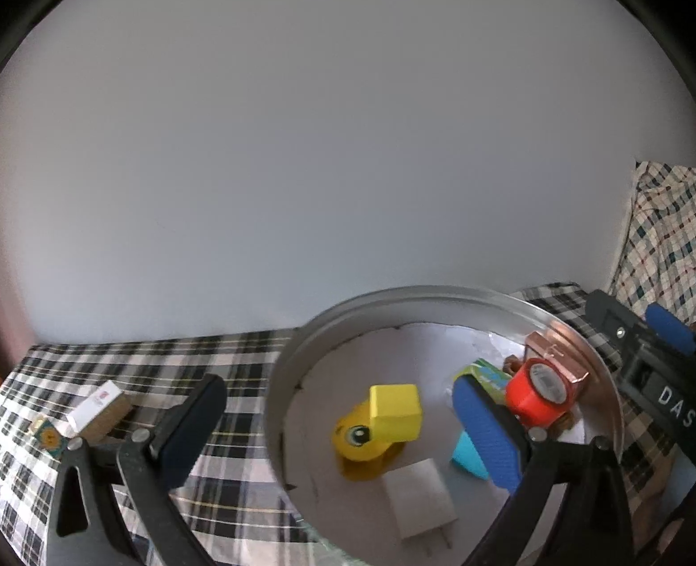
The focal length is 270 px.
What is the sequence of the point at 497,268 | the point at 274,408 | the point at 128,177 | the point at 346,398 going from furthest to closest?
1. the point at 497,268
2. the point at 128,177
3. the point at 346,398
4. the point at 274,408

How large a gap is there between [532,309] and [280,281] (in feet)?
0.932

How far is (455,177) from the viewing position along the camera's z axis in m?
0.298

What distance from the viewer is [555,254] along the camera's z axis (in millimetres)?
365

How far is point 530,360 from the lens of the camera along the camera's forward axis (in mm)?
170

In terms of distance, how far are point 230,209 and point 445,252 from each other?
268mm

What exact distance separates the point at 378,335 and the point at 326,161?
0.195 meters

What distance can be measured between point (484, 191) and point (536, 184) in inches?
4.04

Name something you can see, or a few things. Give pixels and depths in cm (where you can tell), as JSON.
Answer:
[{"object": "white card", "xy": [417, 498], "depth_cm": 11.7}, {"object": "roll", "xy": [540, 395], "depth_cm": 14.0}, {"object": "yellow cube", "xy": [395, 411], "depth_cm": 13.9}, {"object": "round metal tray", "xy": [293, 350], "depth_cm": 20.6}, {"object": "small white-and-tan box", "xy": [99, 408]}, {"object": "yellow duck toy", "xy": [359, 440], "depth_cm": 15.0}]

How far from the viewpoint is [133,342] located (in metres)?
0.311

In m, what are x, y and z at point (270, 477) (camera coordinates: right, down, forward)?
(-0.056, 0.141, 0.155)

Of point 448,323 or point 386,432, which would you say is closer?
point 386,432

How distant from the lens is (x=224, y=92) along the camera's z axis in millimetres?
224

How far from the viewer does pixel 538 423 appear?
137 millimetres

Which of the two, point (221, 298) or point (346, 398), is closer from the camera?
point (346, 398)

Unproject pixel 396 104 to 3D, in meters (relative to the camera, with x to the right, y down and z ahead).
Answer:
(0.056, -0.201, 0.255)

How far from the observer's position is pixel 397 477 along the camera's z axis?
13.2 cm

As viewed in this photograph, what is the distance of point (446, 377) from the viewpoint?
0.234 m
